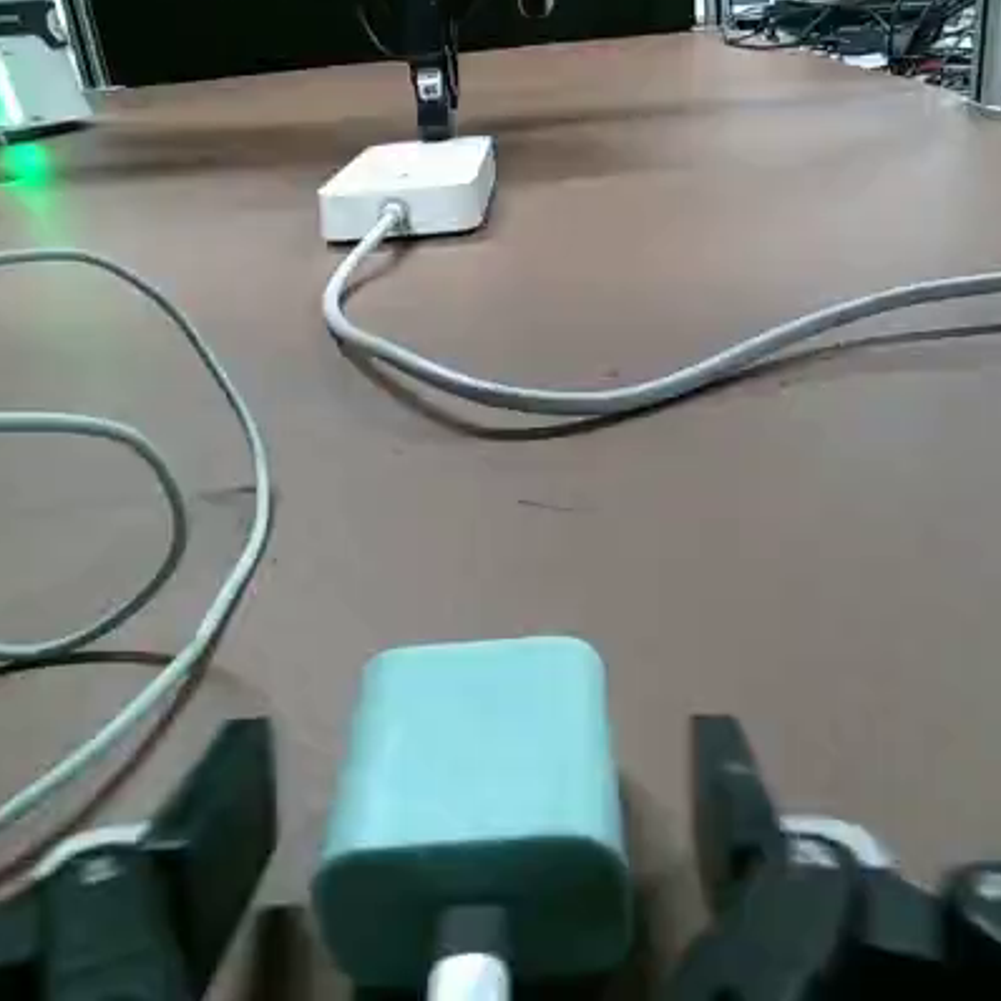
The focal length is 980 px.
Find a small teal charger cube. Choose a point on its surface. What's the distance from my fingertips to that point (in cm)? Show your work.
Where the fingertips would meet: pixel (488, 743), depth: about 15.6 cm
Small teal charger cube: pixel (479, 798), depth: about 13.1 cm
Forward = object depth - fingertip depth = 13.1 - 15.6 = -2.5 cm
Right of the fingertips: about 0.0 cm
Down from the fingertips: about -0.1 cm
Total distance = sqrt(forward^2 + right^2 + down^2) = sqrt((-2.5)^2 + 0.0^2 + (-0.1)^2) = 2.5 cm
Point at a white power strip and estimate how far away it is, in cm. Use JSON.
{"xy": [441, 182], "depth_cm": 51.8}
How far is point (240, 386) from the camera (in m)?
0.352
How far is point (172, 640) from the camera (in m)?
0.214
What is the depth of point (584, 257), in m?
0.466
